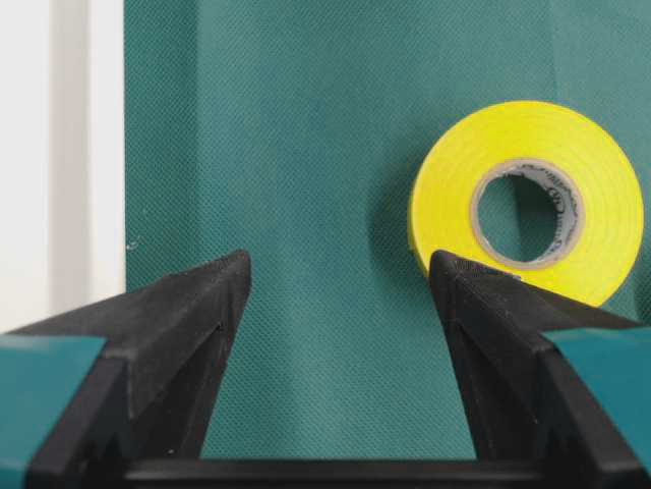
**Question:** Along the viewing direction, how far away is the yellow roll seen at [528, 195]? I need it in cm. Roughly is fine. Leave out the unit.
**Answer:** 23

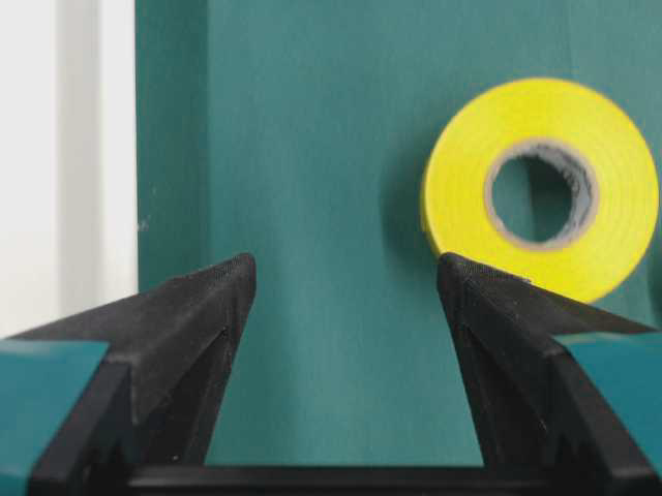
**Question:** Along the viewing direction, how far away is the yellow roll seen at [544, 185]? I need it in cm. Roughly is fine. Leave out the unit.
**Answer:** 23

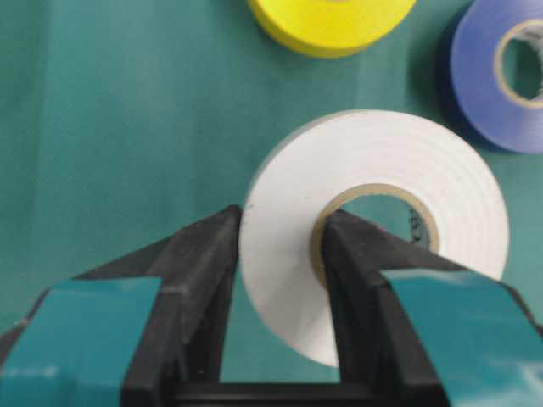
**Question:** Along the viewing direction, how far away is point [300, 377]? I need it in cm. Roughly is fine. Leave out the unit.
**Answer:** 24

